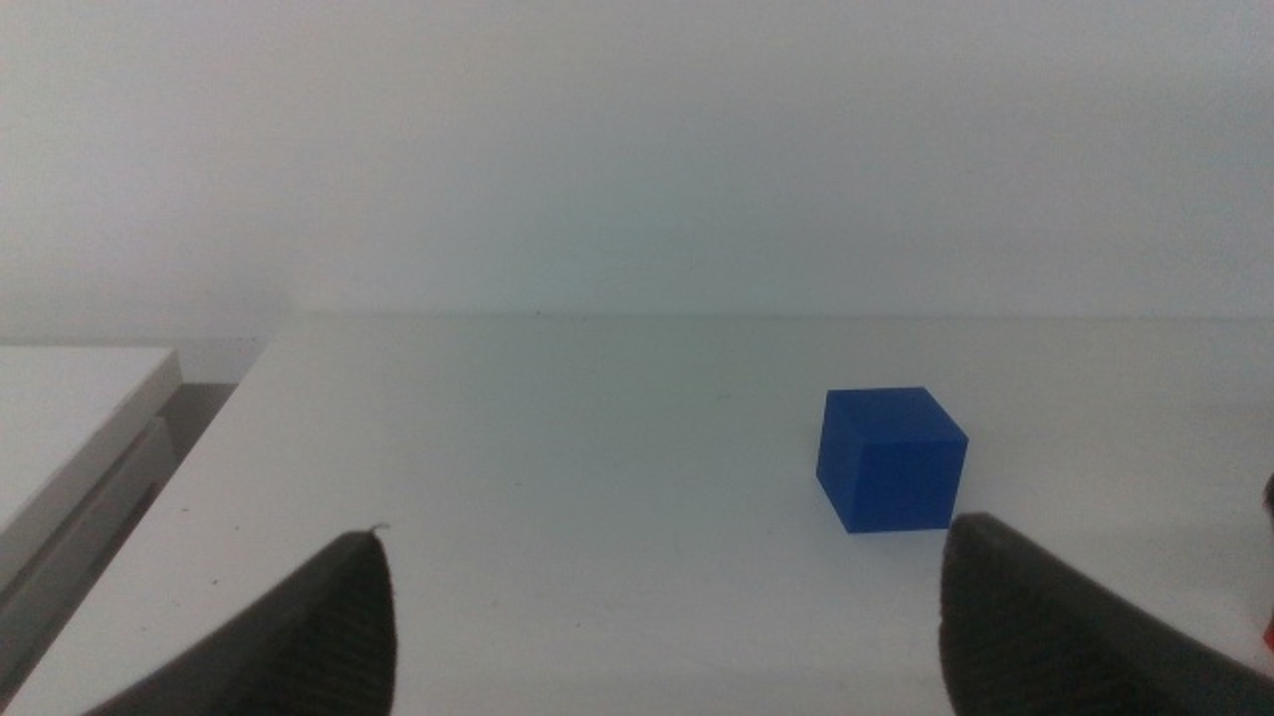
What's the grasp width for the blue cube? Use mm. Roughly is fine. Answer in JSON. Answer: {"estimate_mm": 68}
